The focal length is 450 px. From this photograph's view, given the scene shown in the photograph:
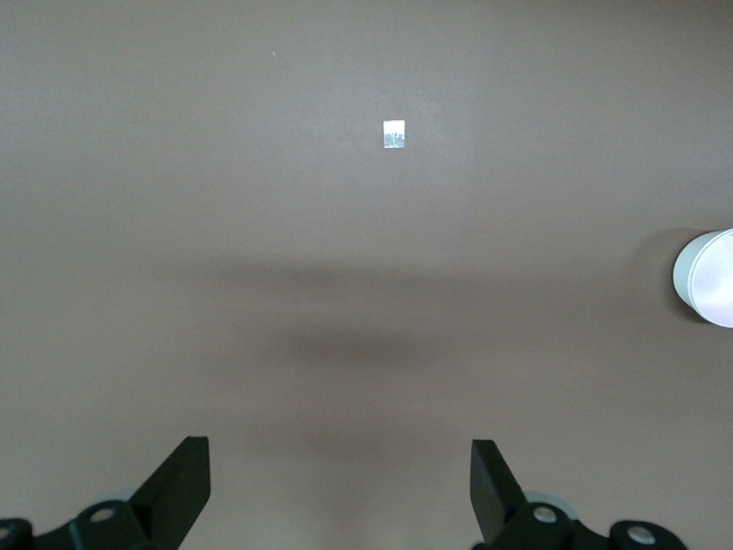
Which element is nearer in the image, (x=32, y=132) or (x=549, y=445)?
(x=32, y=132)

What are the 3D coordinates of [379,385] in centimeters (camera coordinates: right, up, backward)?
(1.3, -13.8, -58.3)

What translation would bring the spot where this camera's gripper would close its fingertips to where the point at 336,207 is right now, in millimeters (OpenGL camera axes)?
(-31, 149, -371)

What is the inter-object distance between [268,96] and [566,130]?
1.145 ft

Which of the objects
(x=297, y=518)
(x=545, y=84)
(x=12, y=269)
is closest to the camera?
(x=545, y=84)

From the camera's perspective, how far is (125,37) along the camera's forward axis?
1.619 feet

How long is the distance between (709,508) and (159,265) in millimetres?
821

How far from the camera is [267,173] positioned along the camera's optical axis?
52.6 centimetres

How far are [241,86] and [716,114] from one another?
0.55 meters

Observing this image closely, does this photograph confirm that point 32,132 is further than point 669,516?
No

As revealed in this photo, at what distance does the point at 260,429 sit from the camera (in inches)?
23.41

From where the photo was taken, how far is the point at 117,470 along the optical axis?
0.60m

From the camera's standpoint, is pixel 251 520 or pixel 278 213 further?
pixel 251 520

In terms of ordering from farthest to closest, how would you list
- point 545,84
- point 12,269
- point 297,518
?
1. point 297,518
2. point 12,269
3. point 545,84

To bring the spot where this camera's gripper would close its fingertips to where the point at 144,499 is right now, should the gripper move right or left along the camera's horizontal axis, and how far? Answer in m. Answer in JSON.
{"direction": "left", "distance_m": 0.048}

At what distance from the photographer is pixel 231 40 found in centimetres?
49.5

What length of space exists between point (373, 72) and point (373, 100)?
3.0cm

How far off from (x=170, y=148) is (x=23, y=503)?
536 millimetres

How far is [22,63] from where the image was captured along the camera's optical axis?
49.9 centimetres

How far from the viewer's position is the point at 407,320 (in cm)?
56.5

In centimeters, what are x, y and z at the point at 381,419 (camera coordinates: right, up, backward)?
(1.6, -18.7, -59.3)

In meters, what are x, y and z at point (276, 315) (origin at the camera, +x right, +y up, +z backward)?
(-0.118, -0.045, -0.562)

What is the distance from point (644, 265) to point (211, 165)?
1.789 ft

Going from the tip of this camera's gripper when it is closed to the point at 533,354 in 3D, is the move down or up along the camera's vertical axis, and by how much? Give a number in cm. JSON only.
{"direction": "down", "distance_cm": 3.5}

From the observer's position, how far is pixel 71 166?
52.2 cm

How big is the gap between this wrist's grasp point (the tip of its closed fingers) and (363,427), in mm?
452

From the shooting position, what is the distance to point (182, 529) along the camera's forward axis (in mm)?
127
